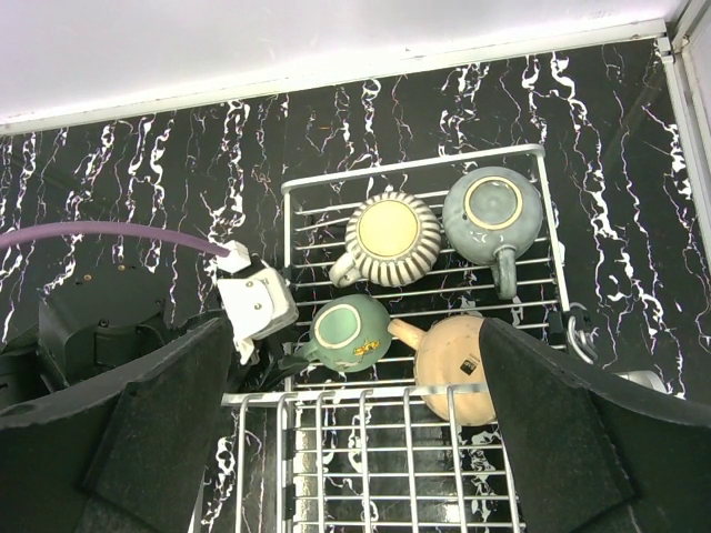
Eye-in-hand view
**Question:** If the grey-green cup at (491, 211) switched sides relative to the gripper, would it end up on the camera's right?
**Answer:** no

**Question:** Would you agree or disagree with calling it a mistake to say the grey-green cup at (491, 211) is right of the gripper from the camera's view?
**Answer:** disagree

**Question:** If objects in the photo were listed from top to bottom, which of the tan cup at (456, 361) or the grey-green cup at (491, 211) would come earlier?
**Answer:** the grey-green cup

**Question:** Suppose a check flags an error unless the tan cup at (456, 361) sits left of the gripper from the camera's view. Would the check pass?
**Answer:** no

